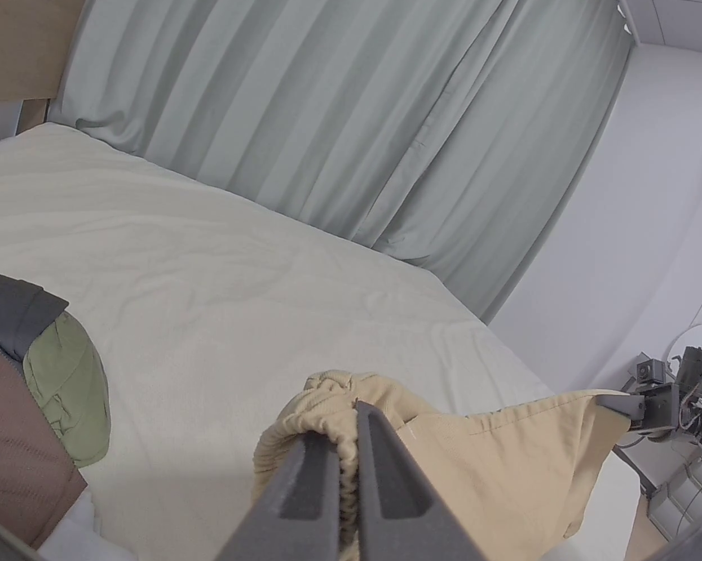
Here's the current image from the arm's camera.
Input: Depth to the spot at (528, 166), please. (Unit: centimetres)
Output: 152.0 centimetres
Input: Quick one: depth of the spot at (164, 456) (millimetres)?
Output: 236 millimetres
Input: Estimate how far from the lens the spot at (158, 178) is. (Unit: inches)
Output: 30.7 inches
